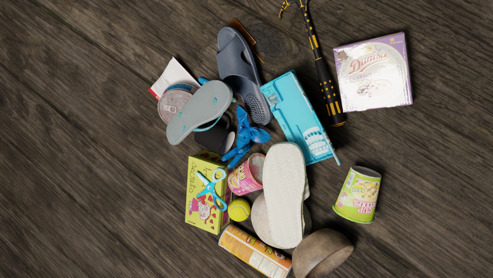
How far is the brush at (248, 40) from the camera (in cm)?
89.1
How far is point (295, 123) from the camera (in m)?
0.78
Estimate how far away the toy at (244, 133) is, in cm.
92.7
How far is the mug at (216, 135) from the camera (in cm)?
97.3
